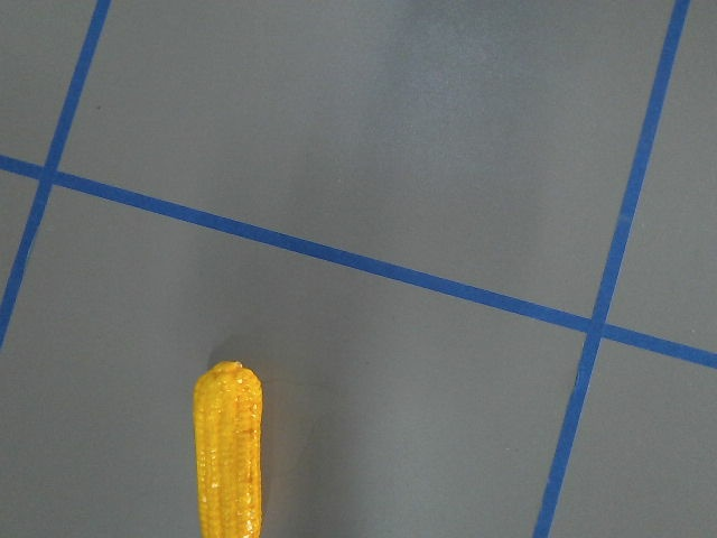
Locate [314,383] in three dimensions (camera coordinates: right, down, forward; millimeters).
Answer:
(-31, 81, 358)

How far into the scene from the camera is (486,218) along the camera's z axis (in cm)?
35.9

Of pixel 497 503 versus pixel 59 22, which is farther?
pixel 59 22

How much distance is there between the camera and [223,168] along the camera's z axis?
1.200ft

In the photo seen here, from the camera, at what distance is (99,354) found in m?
0.363

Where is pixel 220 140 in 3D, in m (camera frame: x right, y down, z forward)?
(-0.098, -0.090, 0.367)

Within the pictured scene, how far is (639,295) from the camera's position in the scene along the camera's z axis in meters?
0.354

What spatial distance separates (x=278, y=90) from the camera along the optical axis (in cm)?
36.7

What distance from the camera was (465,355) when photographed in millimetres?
356

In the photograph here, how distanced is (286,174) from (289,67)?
0.076 m

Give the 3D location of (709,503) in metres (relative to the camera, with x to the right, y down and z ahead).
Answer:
(0.237, 0.160, 0.347)

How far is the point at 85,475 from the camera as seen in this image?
0.360m

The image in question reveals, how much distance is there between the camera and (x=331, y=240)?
0.362m

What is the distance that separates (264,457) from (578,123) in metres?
0.318

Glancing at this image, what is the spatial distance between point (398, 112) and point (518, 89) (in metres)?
0.085

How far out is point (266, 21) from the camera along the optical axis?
1.210 feet

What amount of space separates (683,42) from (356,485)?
38.3 centimetres

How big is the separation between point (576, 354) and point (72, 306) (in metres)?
0.353

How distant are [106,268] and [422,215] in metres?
0.226
